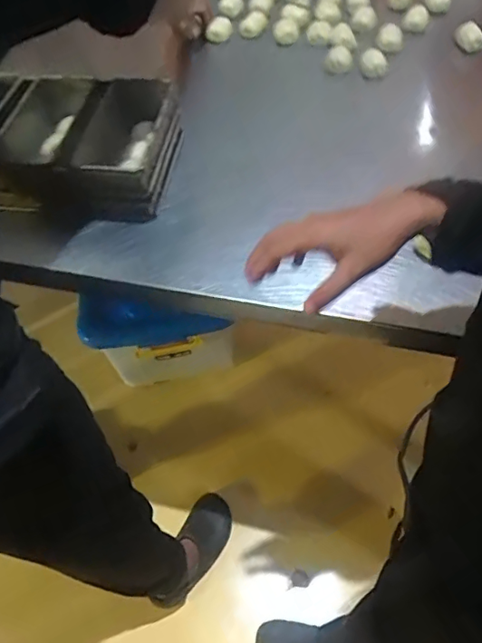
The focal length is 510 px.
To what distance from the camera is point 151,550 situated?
1107mm

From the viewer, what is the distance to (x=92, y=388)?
153.2cm

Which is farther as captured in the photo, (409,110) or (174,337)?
(174,337)

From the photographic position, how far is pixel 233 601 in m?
1.194

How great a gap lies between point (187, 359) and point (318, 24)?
935mm

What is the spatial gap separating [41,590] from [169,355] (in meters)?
0.639

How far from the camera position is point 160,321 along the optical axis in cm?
123.9

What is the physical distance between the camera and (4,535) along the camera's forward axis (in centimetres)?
66.0

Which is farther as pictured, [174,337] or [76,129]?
[174,337]

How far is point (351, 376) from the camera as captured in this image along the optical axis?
1.428 metres

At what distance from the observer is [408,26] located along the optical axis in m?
0.948

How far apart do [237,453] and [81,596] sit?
509mm

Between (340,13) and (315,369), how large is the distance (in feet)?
2.810

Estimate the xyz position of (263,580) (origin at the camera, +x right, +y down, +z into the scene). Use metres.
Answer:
(0.054, 0.626, 1.225)

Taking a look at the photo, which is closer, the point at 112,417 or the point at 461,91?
the point at 461,91

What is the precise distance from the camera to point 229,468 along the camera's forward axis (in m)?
1.363

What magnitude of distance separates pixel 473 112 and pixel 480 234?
3.121ft

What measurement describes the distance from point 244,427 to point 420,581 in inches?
40.81

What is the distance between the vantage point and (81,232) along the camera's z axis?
2.329ft

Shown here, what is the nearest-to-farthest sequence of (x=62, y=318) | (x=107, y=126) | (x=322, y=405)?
(x=107, y=126) → (x=322, y=405) → (x=62, y=318)

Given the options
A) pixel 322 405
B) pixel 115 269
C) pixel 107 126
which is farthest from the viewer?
pixel 322 405

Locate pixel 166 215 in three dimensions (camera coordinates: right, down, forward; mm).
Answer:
(-108, -154, 730)

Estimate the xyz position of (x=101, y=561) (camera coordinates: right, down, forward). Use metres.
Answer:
(-0.283, 0.486, 1.023)
